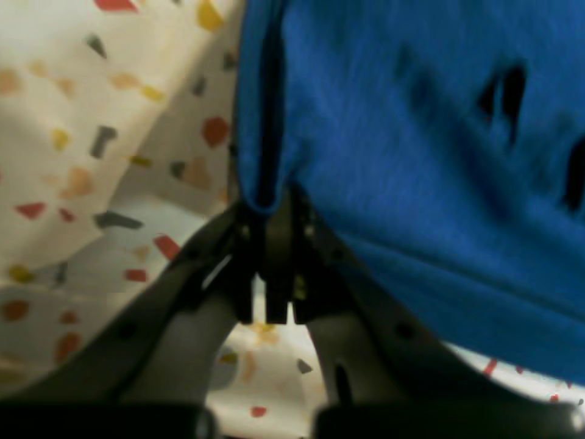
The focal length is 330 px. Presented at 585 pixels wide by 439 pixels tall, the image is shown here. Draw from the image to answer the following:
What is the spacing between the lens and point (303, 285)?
9.7cm

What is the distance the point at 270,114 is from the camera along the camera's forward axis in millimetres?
144

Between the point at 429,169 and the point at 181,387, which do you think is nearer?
the point at 181,387

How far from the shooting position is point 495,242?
19.8cm

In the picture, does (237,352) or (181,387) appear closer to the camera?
(181,387)

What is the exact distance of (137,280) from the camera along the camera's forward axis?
0.147 metres

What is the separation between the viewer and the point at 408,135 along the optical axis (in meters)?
0.175

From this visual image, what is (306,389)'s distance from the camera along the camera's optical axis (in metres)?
0.174

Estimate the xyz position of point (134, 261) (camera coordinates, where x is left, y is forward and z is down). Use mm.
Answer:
(72, 147, 19)

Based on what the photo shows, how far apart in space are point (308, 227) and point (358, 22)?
0.118m

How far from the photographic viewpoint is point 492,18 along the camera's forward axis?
0.612 feet

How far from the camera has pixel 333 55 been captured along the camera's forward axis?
159 mm

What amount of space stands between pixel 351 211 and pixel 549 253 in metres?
0.135

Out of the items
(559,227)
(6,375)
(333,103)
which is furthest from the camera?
(559,227)

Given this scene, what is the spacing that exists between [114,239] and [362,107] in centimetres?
13.3

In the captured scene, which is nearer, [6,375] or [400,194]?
[6,375]

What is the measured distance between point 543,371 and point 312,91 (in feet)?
0.726

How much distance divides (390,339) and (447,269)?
13.9cm

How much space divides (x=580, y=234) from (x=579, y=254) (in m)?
0.012

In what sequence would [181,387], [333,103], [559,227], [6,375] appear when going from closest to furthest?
1. [181,387]
2. [6,375]
3. [333,103]
4. [559,227]

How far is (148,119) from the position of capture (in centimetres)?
14.5

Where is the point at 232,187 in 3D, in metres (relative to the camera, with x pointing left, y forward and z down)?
(0.030, 0.161, -0.016)

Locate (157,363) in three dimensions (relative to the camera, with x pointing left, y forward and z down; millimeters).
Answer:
(25, 58, 26)
